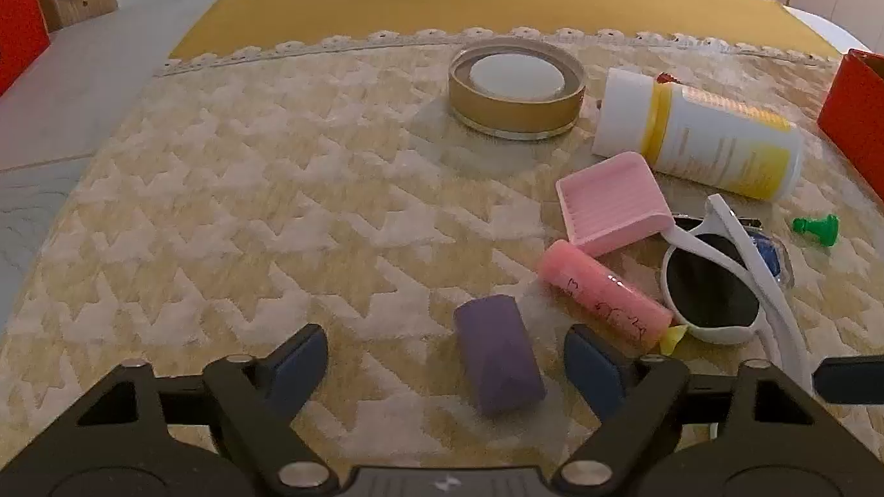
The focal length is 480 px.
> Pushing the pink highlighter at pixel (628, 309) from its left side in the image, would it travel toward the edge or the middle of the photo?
the edge
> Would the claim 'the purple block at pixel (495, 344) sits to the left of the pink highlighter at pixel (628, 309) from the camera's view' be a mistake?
no
